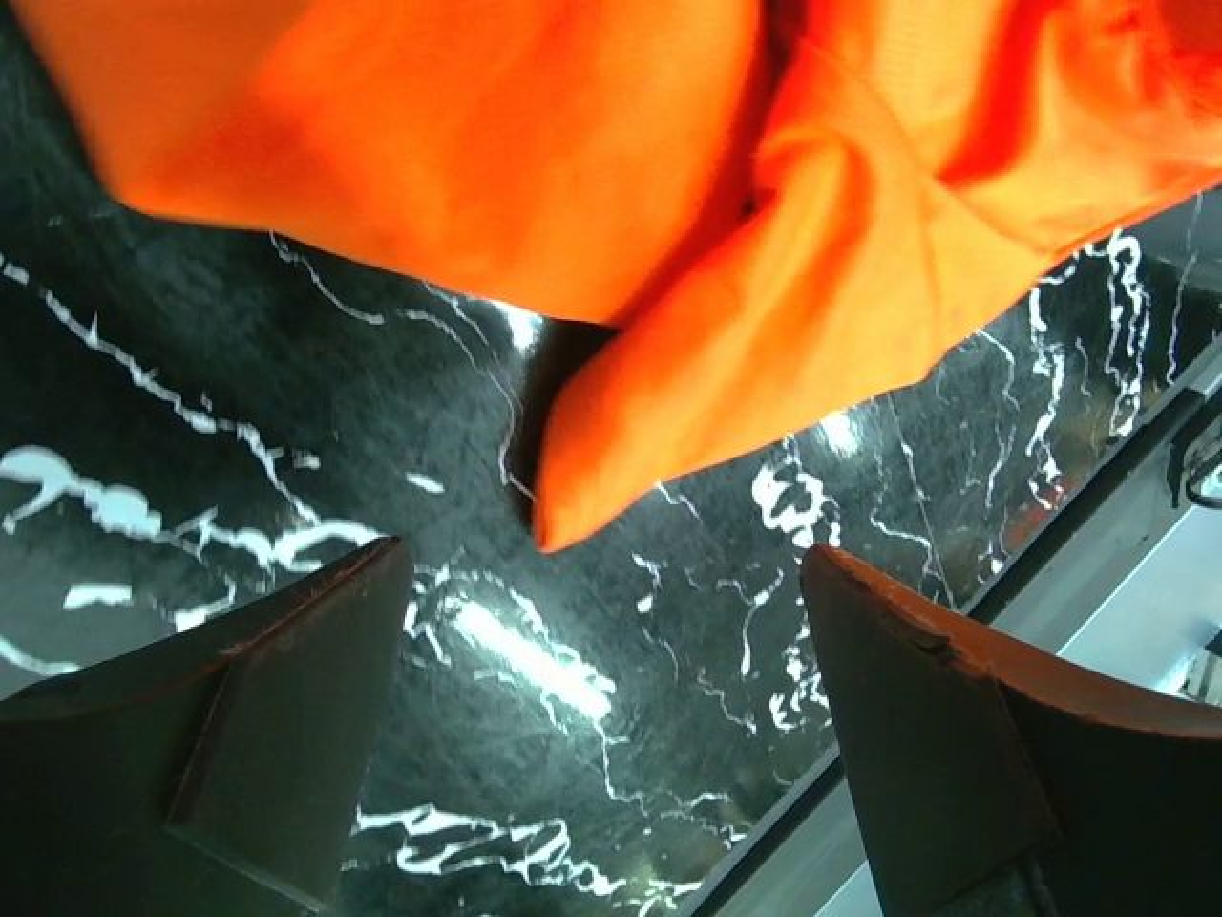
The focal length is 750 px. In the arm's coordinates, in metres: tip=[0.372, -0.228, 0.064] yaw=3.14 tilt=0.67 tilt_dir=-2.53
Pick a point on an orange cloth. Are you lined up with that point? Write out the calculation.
Orange cloth: at (799, 191)
Going straight down, the gripper lands at: (497, 460)
Offset right in the picture ≈ 0.058 m
Offset up in the picture ≈ 0.064 m
Picture right, in the arm's axes = (cos(yaw), sin(yaw)) = (cos(3.14), sin(3.14)) = (-1.000, 0.002)
Picture up, in the arm's axes = (-sin(yaw), cos(yaw)) = (-0.002, -1.000)
Move = offset right × picture right + offset up × picture up = 0.058 × (-1.000, 0.002) + 0.064 × (-0.002, -1.000) = (-0.058, -0.064) m
Target = tip + move = (0.372, -0.228) + (-0.058, -0.064) = (0.314, -0.292) m
Distance to move = √((-0.058)² + (-0.064)²) = 0.086 m
Lined up (within 0.02 m)? 0.086 ≥ 0.02, so no
